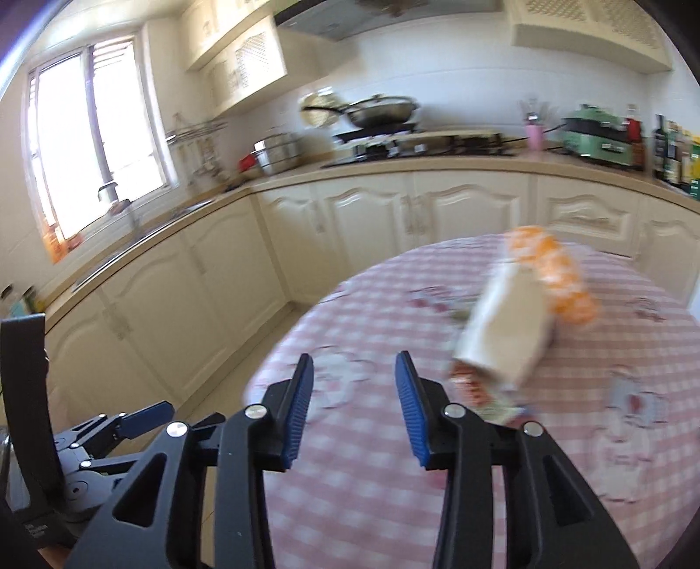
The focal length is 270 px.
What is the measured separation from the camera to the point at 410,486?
143 millimetres

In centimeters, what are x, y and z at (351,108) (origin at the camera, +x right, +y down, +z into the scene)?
(-0.9, -76.6, 93.4)

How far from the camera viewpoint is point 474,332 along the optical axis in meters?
0.186

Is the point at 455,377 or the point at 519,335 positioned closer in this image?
the point at 519,335

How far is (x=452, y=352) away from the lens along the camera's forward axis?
9.26 inches

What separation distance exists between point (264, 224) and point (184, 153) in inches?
32.93

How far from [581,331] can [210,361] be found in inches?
53.72

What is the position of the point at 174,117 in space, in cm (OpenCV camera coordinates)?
(-115.3, -113.8, 117.5)

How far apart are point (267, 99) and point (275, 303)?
1354 mm

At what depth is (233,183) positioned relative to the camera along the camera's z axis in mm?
1630

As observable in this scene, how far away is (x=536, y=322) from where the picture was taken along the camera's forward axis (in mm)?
167

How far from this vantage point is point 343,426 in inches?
7.68

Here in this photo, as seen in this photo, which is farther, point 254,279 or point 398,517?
point 254,279

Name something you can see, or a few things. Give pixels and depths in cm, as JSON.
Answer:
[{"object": "tabletop", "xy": [372, 504], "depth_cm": 13.7}, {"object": "orange bag", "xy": [556, 272], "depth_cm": 18.4}]

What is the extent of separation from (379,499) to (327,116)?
1.697 meters

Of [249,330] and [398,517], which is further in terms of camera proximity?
[249,330]

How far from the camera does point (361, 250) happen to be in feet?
3.639

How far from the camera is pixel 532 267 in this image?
20.2cm
